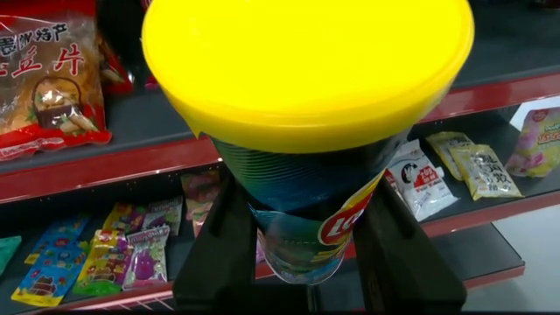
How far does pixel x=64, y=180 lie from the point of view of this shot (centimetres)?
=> 38.3 cm
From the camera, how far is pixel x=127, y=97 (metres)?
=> 0.492 m
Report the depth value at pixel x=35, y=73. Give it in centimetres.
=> 39.4 cm
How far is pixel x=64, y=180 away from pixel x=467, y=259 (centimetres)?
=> 127.5 cm
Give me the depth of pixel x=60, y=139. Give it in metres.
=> 0.391 m
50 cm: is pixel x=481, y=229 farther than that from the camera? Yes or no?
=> Yes
